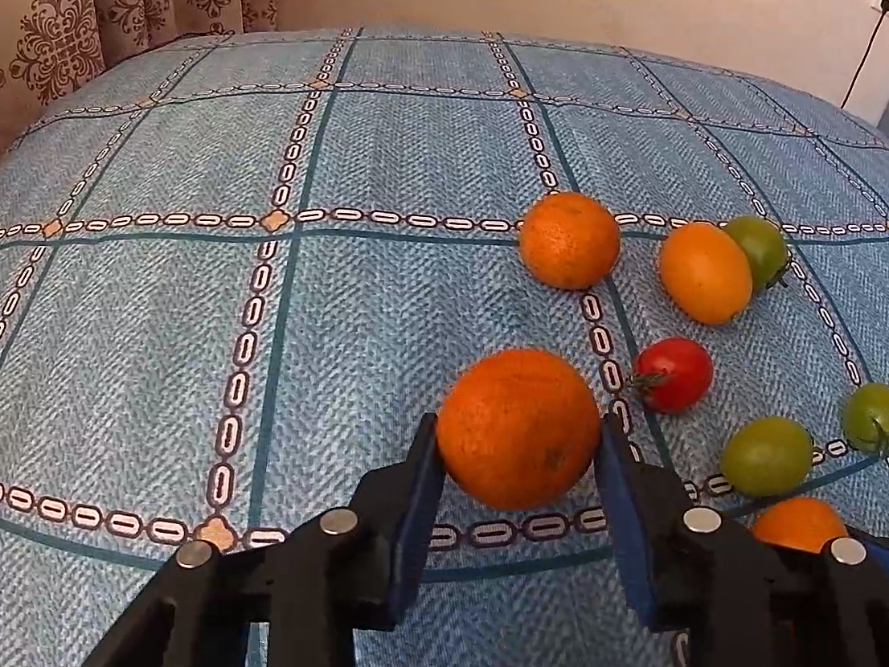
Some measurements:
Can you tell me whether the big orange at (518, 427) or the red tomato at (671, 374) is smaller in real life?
red tomato
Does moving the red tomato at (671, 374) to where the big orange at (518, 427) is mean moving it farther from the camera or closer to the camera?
closer
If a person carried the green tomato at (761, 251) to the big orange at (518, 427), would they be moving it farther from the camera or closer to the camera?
closer
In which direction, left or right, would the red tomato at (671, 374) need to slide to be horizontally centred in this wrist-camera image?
left
